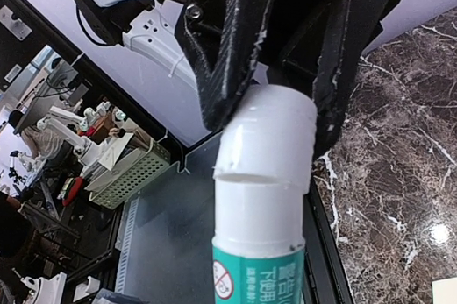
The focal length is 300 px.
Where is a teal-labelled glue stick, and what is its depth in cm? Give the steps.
Pixel: (265, 158)
Endpoints: (213, 238), (304, 246)
Span in the image = √((304 − 213)² + (246 − 238)²) = 91 px
True span ≈ 2.1 cm
Distance from the camera = focal length × true span / span in the image = 300 × 2.1 / 91 = 6.9 cm
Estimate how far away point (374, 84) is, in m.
0.496
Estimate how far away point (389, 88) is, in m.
0.468
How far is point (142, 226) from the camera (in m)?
0.678
